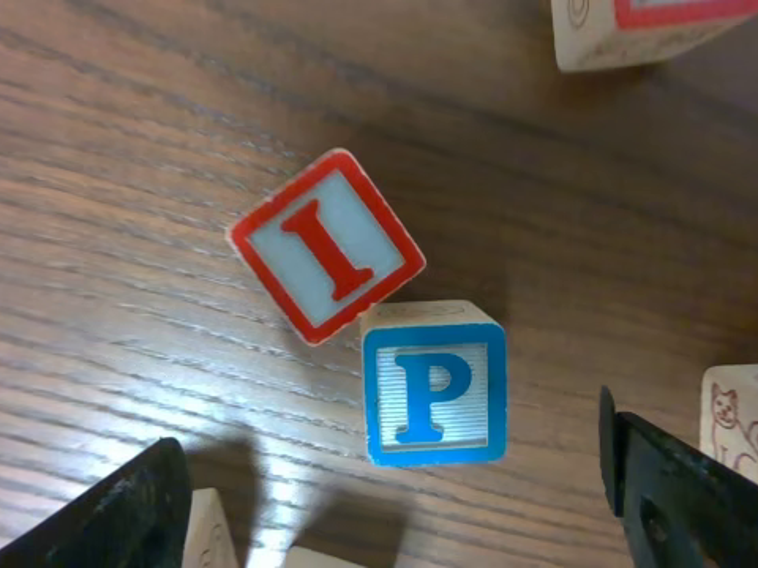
From the jaws, how far left or right is the wooden cube near column 613, row 32 (cm)? Number only. Positive means right.
Answer: +4.6
How far ahead of your fingertips is the wooden cube near column 613, row 32, counting only the way the gripper faces (cm)? Number only.
Answer: 4.2
